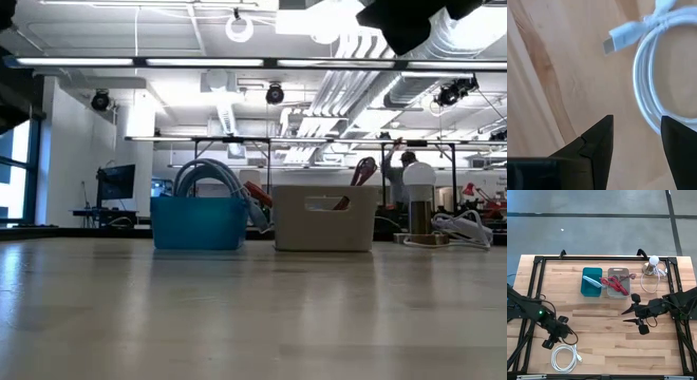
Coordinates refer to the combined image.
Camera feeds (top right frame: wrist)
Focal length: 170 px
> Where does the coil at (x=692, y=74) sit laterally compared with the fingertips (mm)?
Right 72 millimeters
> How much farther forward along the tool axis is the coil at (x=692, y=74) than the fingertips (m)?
About 0.10 meters
